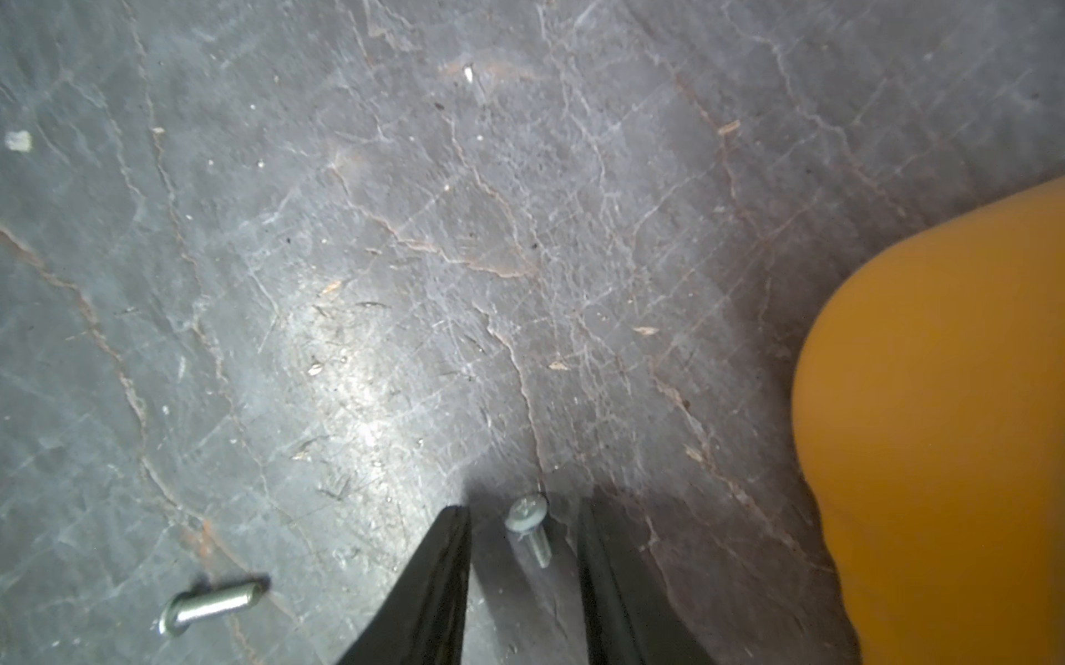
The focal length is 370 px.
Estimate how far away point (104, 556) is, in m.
0.108
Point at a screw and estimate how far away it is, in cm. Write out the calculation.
Position in the image: (186, 608)
Edge pixels: (158, 622), (260, 581)
Apparent size = √((260 - 158)² + (622 - 581)²) = 110 px
Real size ≈ 3.0 cm
Distance = focal length · real size / apparent size = 370 · 3.0 / 110 = 10.1 cm
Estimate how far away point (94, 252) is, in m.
0.107
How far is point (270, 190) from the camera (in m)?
0.105
